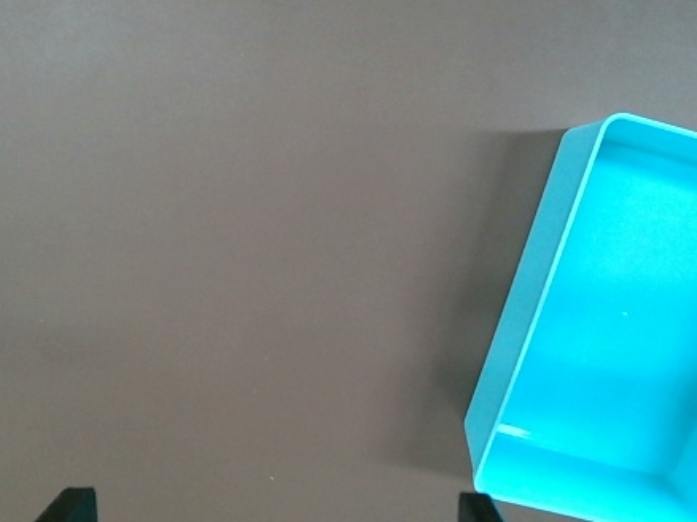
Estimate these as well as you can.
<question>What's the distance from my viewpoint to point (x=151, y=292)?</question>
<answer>57.0 cm</answer>
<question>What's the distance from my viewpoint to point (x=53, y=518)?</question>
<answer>12.6 cm</answer>
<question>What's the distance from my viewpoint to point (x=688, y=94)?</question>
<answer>54.4 cm</answer>
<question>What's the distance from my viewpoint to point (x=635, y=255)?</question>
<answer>57.0 cm</answer>
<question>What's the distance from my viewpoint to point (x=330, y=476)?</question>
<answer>61.3 cm</answer>
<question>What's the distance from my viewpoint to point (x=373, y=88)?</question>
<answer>53.6 cm</answer>
